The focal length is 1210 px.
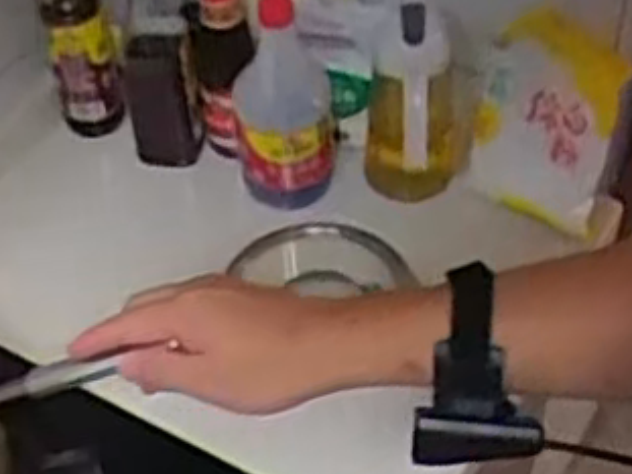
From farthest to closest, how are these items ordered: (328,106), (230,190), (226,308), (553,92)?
(230,190) > (328,106) > (553,92) > (226,308)

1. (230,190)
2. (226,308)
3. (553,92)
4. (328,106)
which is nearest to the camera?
(226,308)

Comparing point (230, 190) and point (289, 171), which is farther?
point (230, 190)

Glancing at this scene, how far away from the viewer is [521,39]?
111.8cm

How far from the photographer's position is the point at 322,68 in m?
1.232

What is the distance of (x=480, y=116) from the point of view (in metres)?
1.174

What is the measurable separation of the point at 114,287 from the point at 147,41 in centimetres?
27.9

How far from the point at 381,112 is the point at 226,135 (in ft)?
0.659

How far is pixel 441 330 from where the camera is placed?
2.125 ft

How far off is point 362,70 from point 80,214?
1.092ft

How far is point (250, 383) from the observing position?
2.146 ft

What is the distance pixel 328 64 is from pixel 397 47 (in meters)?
0.102

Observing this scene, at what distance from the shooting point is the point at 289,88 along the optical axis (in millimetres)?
1169

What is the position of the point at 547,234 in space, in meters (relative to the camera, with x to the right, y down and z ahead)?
(0.238, -0.002, 1.254)

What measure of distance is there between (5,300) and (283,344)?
2.394 ft

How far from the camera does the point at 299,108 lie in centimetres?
117.8

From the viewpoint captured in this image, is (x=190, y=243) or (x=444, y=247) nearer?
(x=444, y=247)

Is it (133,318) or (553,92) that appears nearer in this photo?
(133,318)

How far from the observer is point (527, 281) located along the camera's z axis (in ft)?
2.087

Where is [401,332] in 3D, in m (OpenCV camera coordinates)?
(0.045, 0.051, 0.646)

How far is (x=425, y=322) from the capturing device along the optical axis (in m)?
0.648

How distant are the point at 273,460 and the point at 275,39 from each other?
42.6 centimetres

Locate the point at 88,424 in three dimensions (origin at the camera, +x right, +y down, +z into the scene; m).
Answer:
(-0.191, 0.157, 1.002)
